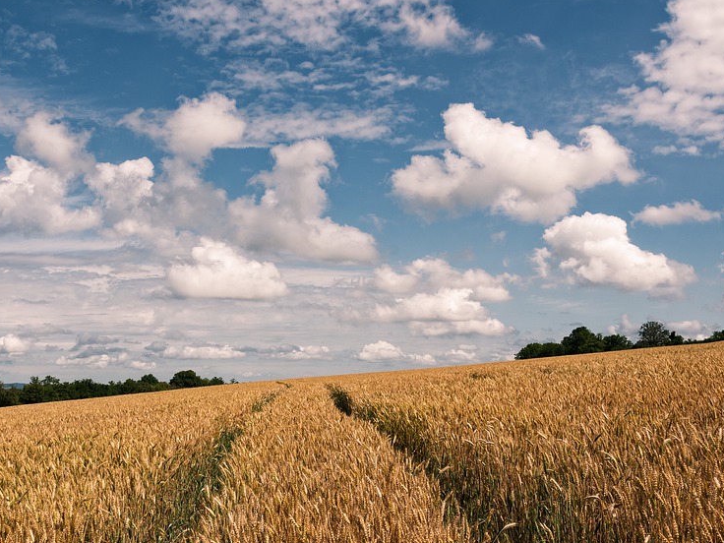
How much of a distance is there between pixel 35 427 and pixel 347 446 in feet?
32.5

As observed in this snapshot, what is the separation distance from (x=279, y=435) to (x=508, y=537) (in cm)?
411

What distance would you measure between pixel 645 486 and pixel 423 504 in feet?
4.73

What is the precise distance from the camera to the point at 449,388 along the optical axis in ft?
43.4

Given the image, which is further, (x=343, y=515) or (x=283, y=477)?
(x=283, y=477)

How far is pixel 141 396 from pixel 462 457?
3069 centimetres

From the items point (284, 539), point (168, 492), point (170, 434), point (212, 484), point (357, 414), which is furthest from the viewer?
point (357, 414)

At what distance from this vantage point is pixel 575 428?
583cm

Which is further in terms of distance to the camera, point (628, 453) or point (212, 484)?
point (212, 484)

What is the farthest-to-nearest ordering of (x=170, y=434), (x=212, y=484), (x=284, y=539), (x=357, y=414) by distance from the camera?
(x=357, y=414)
(x=170, y=434)
(x=212, y=484)
(x=284, y=539)

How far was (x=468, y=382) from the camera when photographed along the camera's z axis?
15754 millimetres

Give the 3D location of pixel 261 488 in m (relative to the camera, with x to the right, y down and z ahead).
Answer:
(-0.86, 1.83, 4.59)

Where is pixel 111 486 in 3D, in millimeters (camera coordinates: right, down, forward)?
(-2463, 2119, 5170)

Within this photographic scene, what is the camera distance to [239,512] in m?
3.78

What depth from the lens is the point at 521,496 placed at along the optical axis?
16.0ft

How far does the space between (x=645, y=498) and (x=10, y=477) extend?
18.9ft

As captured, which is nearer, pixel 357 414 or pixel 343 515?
pixel 343 515

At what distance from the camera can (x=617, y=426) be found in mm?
5839

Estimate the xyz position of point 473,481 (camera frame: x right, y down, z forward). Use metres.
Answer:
(1.04, 2.08, 5.69)

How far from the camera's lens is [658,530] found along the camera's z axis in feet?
10.5

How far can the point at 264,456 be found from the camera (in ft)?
19.9

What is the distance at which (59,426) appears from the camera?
12.0 meters

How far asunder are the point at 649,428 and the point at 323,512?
3.17 metres
